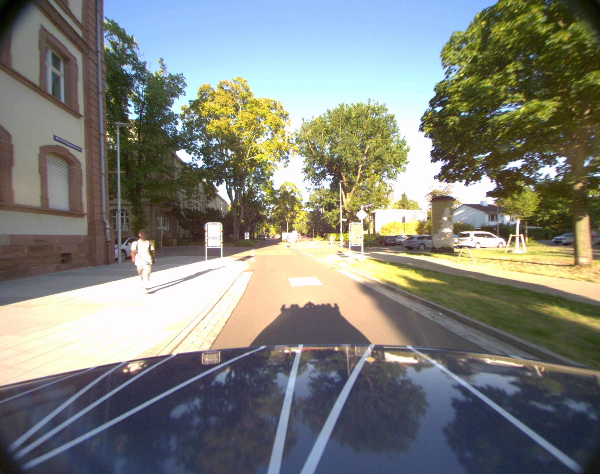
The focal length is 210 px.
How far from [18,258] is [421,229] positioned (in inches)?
1673

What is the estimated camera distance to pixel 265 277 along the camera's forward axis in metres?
8.73

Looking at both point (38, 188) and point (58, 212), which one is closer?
point (38, 188)

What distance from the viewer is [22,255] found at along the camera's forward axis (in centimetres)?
701

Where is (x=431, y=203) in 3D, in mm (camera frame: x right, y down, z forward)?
(10109, -2793, 16405)

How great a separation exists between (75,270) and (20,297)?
3999 mm

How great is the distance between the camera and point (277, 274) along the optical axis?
954cm

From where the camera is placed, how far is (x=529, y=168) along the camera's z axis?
32.2ft

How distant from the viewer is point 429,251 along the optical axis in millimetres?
18962

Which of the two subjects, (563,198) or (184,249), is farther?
(184,249)

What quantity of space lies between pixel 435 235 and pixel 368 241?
1336 centimetres

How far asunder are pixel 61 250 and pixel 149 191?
741 inches

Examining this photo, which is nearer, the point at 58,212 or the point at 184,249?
the point at 58,212

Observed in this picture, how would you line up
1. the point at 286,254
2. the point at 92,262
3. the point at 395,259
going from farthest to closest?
the point at 286,254 → the point at 395,259 → the point at 92,262

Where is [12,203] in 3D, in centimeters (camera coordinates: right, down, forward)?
(-932, -116, 680)

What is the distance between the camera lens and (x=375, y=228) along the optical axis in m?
40.7

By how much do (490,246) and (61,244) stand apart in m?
31.6

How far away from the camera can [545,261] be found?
10.6m

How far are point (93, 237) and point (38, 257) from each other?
232 centimetres

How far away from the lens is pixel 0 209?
638 centimetres

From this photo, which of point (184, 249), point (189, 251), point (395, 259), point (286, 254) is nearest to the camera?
point (395, 259)

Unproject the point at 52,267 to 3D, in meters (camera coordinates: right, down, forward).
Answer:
(-9.46, 1.07, 8.02)

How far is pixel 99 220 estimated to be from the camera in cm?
1013
